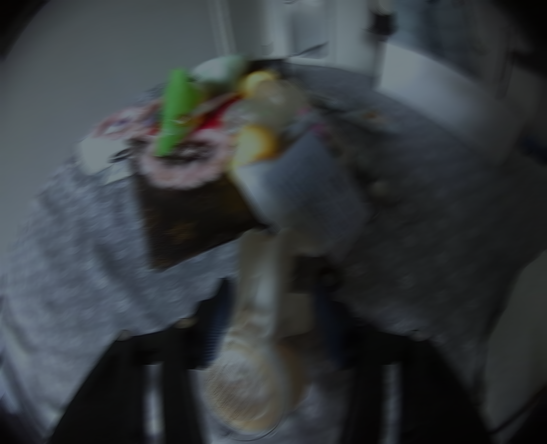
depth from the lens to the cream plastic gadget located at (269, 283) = 94 mm.
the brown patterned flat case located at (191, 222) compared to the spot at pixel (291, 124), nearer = The brown patterned flat case located at (191, 222).
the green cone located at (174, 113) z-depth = 119 mm.
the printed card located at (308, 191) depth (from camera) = 125 mm.
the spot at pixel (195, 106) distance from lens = 127 mm.
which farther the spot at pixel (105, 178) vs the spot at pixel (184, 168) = The spot at pixel (105, 178).
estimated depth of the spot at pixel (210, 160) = 141 mm.
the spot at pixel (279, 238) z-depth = 103 mm.
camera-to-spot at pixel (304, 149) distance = 123 mm.
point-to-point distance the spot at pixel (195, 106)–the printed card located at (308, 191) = 102 mm.
